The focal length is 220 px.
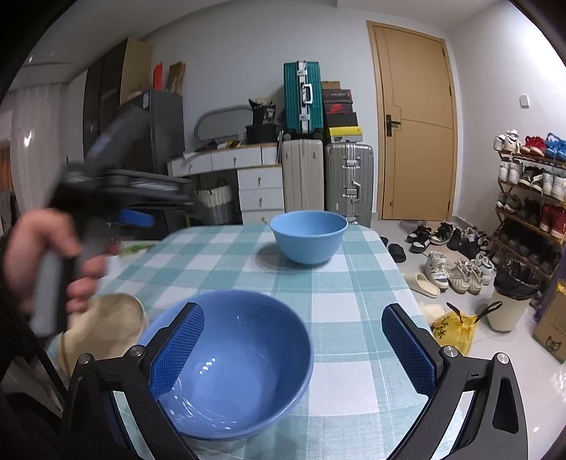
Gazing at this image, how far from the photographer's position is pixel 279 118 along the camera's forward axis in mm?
1530

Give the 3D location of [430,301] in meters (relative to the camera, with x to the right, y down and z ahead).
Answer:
(0.711, 0.289, 0.924)

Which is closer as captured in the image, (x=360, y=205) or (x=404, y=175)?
(x=360, y=205)

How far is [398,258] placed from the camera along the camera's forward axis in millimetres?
1322

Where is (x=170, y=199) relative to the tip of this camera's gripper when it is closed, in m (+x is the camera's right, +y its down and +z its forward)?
(-0.107, -0.076, 0.036)

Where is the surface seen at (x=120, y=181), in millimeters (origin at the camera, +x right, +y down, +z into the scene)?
(-133, -49, 124)

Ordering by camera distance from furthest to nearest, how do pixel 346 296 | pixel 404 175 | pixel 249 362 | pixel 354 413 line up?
pixel 404 175 → pixel 346 296 → pixel 249 362 → pixel 354 413

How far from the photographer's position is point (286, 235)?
1.321 ft

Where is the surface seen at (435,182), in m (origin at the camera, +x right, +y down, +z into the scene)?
(1.498, -0.649, 1.842)

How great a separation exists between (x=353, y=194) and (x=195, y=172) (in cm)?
122.9

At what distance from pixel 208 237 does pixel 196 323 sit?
0.59 meters

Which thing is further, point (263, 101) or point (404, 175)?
point (404, 175)

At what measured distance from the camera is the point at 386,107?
5.240ft

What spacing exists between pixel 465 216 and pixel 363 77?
5.721 feet

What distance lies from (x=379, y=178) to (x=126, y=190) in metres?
2.11

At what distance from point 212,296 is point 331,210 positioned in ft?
4.71

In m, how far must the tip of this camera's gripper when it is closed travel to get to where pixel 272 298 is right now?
0.10

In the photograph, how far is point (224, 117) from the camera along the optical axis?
1.71 m

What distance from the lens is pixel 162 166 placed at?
5.142 ft

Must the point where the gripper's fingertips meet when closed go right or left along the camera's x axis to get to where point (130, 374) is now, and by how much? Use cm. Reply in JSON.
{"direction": "left", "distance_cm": 5.7}

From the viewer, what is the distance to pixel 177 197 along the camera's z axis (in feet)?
0.55

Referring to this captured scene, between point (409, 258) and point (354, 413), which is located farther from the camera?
point (409, 258)

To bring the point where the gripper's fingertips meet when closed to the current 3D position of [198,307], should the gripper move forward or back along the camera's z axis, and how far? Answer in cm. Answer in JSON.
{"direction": "back", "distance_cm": 2.4}

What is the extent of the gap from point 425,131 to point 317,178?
52.12 inches

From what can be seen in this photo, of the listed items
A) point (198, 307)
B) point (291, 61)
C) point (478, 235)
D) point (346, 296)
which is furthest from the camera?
point (291, 61)

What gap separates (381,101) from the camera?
5.176 ft

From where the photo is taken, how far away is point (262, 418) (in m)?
0.16
